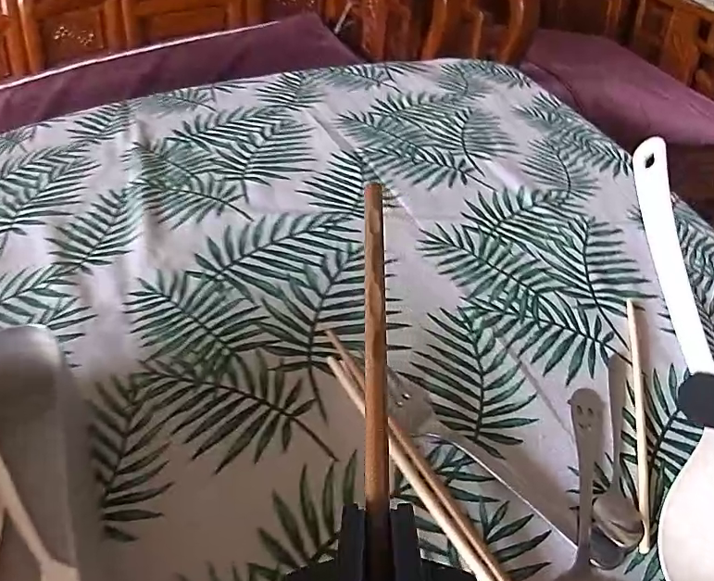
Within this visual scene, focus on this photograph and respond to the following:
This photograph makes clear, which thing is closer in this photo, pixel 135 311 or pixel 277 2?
pixel 135 311

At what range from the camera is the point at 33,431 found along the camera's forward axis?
270mm

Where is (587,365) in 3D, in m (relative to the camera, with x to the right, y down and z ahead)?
(0.143, 0.044, 0.331)

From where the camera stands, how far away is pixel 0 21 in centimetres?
94.4

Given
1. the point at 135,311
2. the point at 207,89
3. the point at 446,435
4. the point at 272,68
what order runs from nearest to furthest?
the point at 446,435 < the point at 135,311 < the point at 207,89 < the point at 272,68

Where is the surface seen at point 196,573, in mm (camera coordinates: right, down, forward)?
(-73, 124, 225)

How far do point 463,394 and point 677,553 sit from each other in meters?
0.165

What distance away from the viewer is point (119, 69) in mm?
958

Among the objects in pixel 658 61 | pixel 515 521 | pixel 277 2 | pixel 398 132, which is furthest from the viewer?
pixel 658 61

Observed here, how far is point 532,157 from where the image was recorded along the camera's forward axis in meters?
0.529

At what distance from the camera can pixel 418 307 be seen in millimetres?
359

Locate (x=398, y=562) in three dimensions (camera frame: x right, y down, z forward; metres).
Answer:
(0.007, 0.048, 0.092)

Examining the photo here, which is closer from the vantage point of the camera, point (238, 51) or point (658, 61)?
point (238, 51)

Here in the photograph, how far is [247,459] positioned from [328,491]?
0.044m

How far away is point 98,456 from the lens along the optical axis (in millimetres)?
266

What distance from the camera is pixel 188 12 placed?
1093 mm

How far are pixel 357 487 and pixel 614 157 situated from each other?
0.468m

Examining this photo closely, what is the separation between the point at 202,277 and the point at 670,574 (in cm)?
31.8

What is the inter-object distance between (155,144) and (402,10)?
1.772ft

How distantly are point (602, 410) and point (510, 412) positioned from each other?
5.9 cm

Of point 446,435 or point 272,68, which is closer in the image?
point 446,435

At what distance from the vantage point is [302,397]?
302 millimetres

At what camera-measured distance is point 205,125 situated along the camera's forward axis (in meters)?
0.539
